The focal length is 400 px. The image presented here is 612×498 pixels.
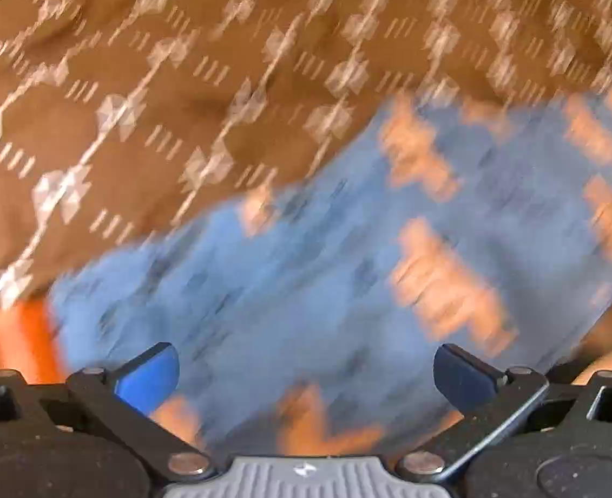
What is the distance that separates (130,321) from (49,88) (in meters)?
0.179

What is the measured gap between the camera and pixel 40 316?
0.547 feet

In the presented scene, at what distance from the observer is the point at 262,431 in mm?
167

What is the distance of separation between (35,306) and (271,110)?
8.67 inches

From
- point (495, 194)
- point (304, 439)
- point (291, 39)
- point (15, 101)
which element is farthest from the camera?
point (291, 39)

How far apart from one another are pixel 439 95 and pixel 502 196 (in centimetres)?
10.5

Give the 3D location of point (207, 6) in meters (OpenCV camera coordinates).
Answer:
(-0.100, -0.245, 0.345)

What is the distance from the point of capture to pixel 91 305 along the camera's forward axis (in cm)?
16.7

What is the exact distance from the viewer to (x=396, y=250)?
0.244 metres

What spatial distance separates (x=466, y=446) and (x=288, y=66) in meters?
0.319

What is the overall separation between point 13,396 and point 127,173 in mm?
192

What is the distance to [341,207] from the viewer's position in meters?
0.258

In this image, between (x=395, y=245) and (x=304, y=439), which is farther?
(x=395, y=245)

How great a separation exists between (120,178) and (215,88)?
0.102 metres

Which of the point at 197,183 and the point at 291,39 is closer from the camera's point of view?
the point at 197,183

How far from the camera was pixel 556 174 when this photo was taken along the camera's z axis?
0.271 m

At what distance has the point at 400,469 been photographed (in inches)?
2.28

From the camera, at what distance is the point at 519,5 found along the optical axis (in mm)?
362

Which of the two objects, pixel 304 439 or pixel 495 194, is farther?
pixel 495 194

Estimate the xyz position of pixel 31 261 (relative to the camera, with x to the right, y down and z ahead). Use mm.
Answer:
(-149, 7, 181)

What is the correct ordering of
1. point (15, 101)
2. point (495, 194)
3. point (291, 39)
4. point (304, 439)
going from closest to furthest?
point (304, 439) < point (15, 101) < point (495, 194) < point (291, 39)

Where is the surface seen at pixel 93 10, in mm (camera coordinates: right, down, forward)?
(-188, -212, 275)

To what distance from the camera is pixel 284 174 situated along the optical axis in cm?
26.9
